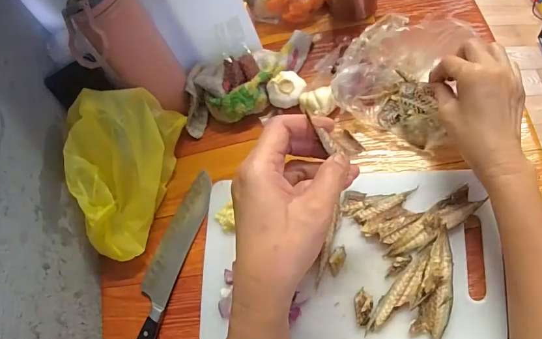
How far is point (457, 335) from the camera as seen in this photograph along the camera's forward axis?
333 millimetres

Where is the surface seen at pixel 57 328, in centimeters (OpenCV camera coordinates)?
(-25.4, 16.4, 38.7)

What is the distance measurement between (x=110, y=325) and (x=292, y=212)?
0.325 meters

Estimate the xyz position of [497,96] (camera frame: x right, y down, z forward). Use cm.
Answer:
(19.5, -7.2, 31.1)

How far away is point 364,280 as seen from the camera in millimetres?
386

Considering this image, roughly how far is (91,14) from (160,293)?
12.24 inches

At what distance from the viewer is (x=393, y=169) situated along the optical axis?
1.435 feet

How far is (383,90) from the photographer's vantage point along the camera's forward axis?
1.544 ft

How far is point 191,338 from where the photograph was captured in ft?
1.374

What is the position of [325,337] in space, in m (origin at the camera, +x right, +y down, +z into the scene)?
(0.051, 0.168, 0.377)

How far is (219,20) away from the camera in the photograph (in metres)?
0.469

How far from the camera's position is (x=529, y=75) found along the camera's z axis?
1200 mm

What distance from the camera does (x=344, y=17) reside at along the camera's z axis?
546 mm

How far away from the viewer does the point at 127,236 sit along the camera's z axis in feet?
1.484
